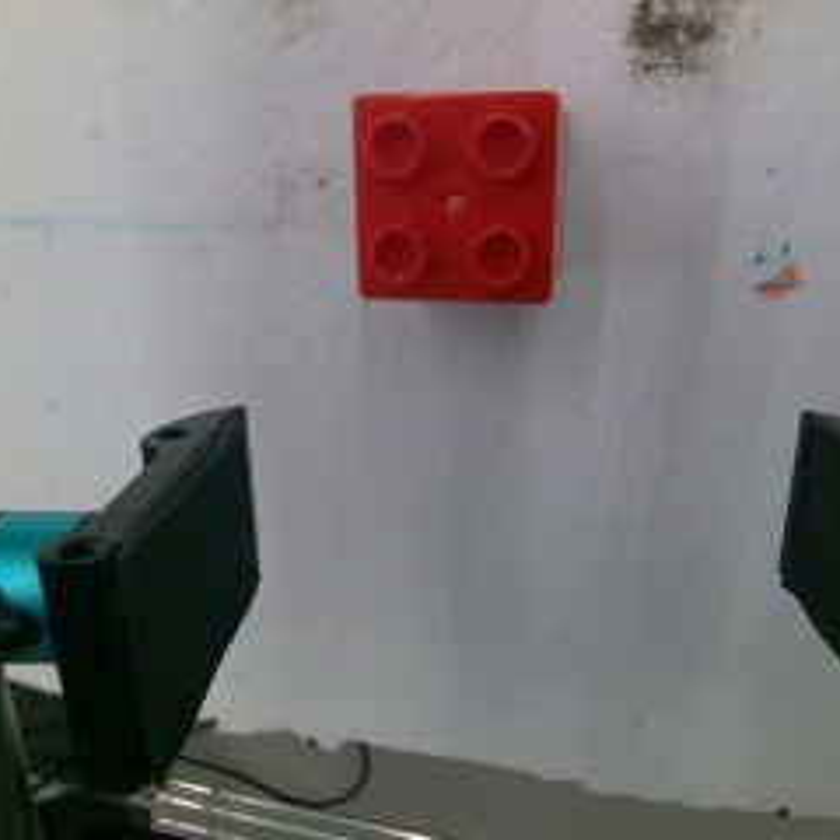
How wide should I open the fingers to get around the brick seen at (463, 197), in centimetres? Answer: 3.1 cm
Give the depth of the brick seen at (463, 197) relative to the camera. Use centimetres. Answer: 11.8 cm
